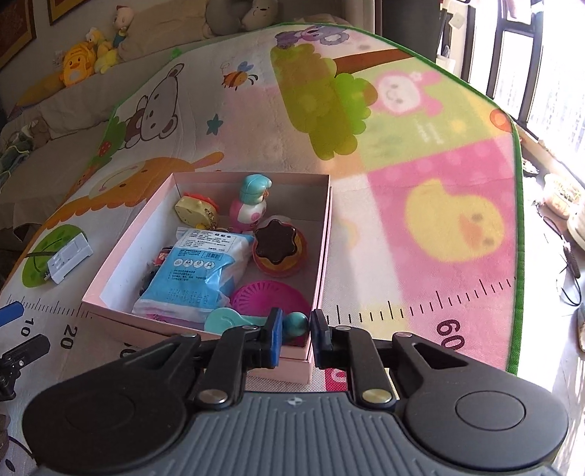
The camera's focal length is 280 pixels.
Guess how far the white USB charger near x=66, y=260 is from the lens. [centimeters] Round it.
About 30cm.
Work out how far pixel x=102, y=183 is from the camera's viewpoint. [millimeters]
About 477mm.
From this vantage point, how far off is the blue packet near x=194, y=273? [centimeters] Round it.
About 23cm.
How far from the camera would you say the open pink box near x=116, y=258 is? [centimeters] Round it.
About 23cm.
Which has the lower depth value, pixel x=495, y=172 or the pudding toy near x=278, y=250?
The pudding toy near x=278, y=250.
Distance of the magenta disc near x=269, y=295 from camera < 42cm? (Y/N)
Y.
